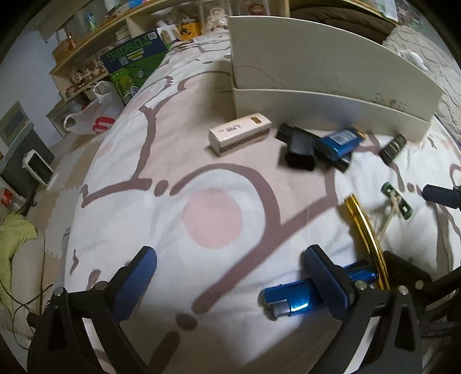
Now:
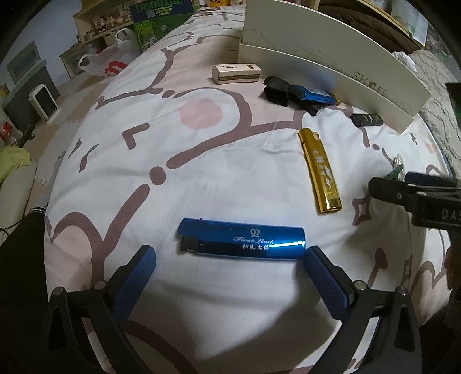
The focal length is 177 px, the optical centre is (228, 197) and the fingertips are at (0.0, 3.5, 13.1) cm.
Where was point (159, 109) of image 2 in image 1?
[156, 219]
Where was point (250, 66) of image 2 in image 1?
[256, 120]
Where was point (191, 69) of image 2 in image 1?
[181, 136]
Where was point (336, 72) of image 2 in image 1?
[357, 101]
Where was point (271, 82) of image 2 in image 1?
[292, 144]
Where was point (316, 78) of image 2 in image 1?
[335, 113]
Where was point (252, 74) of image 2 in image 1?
[261, 131]
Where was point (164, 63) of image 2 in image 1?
[145, 130]
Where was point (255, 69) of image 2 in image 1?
[264, 123]
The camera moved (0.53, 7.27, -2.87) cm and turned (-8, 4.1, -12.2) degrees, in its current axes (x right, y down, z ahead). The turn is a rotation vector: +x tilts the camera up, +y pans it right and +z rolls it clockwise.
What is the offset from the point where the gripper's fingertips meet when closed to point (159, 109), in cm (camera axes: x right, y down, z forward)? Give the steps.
Match in image 1: (156, 219)
Lens distortion: too large to triangulate
Depth by eye ~ 15.0 cm
Right of the camera ~ -6.9 cm
Down from the camera ~ -8.7 cm
From the fingertips = (right, down, depth) - fingertips = (-6.9, -8.7, 15.0) - (0.0, 3.5, 13.1) = (-6.9, -12.2, 1.9) cm
Between the fingers? no
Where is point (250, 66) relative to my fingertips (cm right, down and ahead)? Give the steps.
Match in image 1: (256, 120)
Lens distortion: too large to triangulate
Depth by eye ~ 16.9 cm
Right of the camera ~ 2.5 cm
Down from the camera ~ -15.6 cm
From the fingertips = (right, down, depth) - fingertips = (2.5, -15.6, 16.9) - (0.0, 3.5, 13.1) = (2.5, -19.1, 3.8) cm
Between the fingers? no
